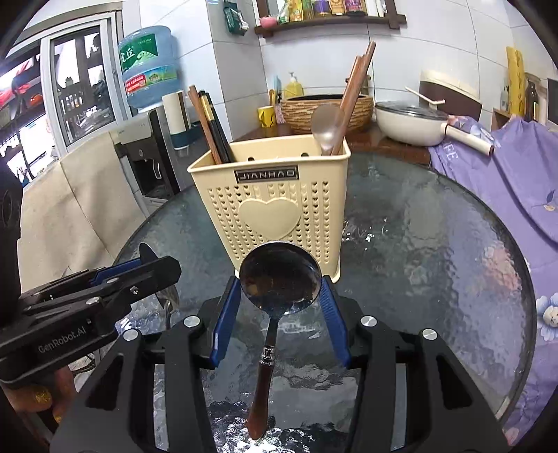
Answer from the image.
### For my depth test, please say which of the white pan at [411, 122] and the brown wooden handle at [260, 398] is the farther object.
Farther: the white pan

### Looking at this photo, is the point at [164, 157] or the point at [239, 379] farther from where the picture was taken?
The point at [164, 157] is the more distant one.

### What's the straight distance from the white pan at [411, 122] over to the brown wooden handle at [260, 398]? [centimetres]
Roughly 73.7 centimetres.

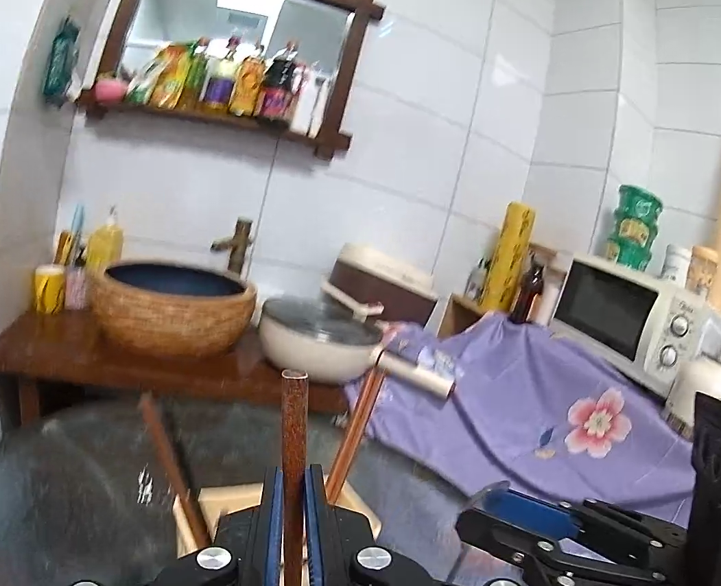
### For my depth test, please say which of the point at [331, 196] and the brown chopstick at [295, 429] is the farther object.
Farther: the point at [331, 196]

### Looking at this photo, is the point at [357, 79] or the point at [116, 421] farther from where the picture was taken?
The point at [357, 79] is the more distant one.

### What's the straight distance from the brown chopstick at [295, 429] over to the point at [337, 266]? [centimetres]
Roughly 108.3 centimetres.

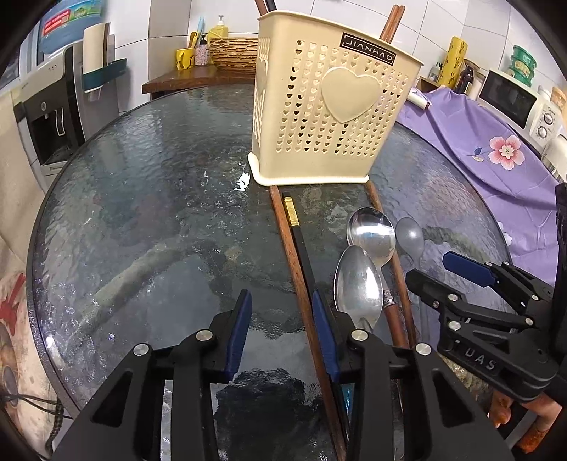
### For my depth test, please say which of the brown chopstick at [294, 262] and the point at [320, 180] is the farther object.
Farther: the point at [320, 180]

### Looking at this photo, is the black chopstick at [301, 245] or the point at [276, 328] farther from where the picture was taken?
The black chopstick at [301, 245] is the more distant one.

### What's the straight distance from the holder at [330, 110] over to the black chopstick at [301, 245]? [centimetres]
Roughly 11.2 centimetres.

